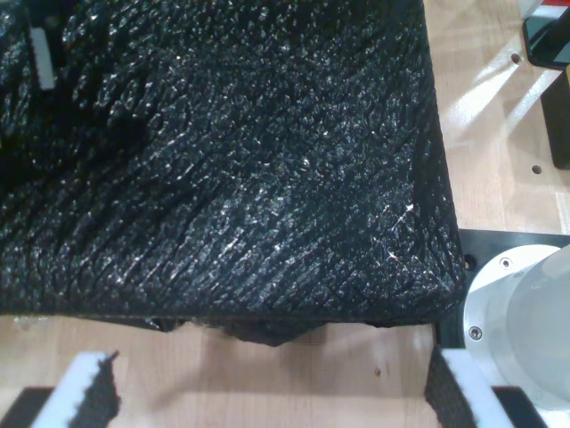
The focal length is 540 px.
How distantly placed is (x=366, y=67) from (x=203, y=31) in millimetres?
97

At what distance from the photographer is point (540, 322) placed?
11.50 inches

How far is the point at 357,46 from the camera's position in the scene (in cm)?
32.5

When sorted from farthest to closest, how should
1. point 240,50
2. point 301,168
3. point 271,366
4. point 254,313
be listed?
1. point 271,366
2. point 240,50
3. point 301,168
4. point 254,313

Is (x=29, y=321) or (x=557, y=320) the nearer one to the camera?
(x=557, y=320)

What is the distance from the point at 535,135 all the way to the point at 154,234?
1.014ft

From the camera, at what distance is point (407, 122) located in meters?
0.305

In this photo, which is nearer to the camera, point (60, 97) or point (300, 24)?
point (60, 97)

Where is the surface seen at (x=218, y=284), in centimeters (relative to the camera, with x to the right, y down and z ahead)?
(-3.2, 3.1, 25.6)

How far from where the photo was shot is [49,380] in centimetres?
32.2

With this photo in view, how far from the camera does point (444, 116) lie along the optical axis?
41.8 cm

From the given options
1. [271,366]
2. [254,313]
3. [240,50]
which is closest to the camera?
[254,313]

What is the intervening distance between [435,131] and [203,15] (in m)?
0.150

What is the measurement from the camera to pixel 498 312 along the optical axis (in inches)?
13.70

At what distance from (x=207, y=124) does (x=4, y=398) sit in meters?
0.198

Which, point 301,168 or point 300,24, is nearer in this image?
point 301,168

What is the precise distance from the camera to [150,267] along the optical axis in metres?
0.255

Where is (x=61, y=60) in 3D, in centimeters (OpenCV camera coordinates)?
(-12.2, -8.6, 29.8)

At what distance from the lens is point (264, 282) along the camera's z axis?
0.853 ft

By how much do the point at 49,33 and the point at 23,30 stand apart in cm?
1.4

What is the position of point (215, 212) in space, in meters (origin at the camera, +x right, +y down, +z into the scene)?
(-0.035, -0.003, 0.268)

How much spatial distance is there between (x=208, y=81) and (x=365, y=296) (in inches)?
5.68

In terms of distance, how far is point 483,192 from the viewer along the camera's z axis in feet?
1.311
